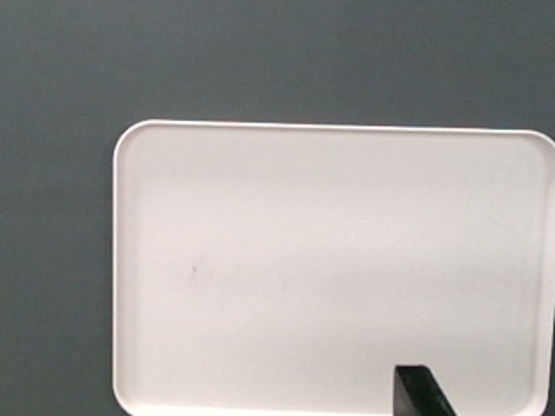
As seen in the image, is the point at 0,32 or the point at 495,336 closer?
the point at 0,32

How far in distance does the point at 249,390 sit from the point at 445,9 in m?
0.370

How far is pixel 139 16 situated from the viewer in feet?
1.857

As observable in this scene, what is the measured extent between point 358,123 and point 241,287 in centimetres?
17.4

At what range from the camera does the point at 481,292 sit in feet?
2.019

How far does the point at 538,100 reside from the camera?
1.932 ft

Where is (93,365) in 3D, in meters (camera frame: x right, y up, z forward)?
(-0.165, -0.140, 0.621)

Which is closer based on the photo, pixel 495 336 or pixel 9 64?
pixel 9 64

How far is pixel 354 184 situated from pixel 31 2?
31.6 centimetres

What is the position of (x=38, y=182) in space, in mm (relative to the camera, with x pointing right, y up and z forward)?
(-208, 23, 589)

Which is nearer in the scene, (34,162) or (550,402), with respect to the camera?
(34,162)

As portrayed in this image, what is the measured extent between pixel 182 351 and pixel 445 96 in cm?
31.7

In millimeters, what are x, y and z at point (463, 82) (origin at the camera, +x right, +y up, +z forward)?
(156, 106, 584)

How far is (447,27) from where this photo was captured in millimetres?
576

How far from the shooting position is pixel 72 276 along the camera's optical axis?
60.6 centimetres

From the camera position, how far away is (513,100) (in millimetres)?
588

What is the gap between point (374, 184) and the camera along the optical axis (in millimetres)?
595

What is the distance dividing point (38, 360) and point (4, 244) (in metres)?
0.109

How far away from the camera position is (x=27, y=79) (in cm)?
57.3

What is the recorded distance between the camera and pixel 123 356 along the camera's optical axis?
617 millimetres

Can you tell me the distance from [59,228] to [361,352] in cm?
28.6
